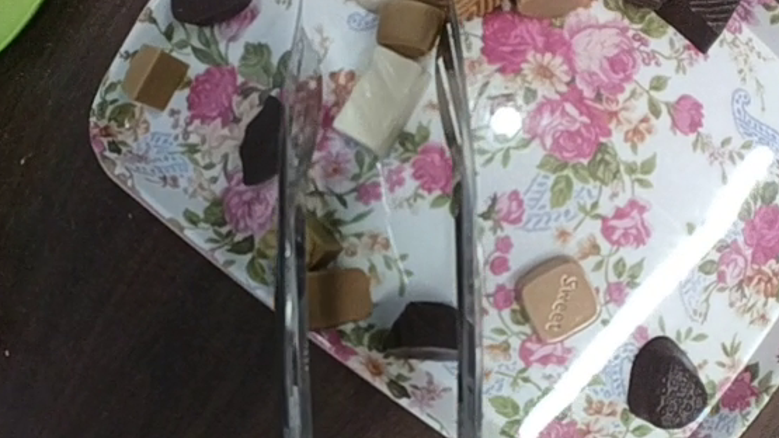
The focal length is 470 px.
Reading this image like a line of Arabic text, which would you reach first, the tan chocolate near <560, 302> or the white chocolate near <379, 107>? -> the tan chocolate
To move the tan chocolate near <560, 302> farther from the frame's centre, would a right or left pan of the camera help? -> left
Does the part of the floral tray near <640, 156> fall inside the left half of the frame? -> no
